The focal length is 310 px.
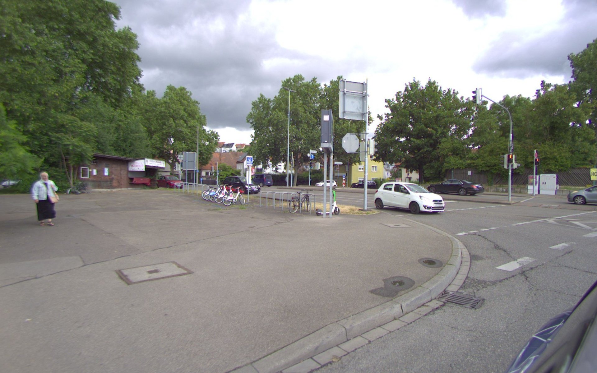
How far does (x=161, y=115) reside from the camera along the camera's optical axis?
56.8m

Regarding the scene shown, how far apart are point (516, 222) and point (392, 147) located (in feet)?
126

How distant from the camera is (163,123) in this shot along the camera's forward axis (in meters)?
59.2

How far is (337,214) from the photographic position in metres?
13.1

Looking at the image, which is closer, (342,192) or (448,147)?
(342,192)

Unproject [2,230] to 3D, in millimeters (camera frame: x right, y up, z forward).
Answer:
(-7931, -1242, 8371)

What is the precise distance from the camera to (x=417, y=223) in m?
10.8

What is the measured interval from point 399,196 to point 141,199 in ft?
51.5

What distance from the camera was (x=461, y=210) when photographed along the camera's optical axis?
1562cm

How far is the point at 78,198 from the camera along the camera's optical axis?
19671 mm

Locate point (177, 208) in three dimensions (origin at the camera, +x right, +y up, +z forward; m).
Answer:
(-6.16, -1.28, 16.24)

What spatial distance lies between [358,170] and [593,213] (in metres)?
58.5

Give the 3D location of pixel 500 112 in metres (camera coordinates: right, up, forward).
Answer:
(28.52, 9.32, 42.79)

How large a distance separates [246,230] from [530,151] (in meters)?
32.8

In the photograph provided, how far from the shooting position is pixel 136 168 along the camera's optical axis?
28.2 m

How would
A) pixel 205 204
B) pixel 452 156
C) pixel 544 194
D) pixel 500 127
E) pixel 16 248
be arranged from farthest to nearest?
pixel 500 127
pixel 452 156
pixel 544 194
pixel 205 204
pixel 16 248

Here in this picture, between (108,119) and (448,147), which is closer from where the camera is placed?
(108,119)

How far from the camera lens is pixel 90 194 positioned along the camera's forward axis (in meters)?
21.3

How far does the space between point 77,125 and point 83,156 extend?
2314mm

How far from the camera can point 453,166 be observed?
34905mm

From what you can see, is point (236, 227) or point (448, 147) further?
point (448, 147)

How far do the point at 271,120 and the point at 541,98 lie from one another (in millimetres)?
36716

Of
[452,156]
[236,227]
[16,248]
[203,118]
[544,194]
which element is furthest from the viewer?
[203,118]
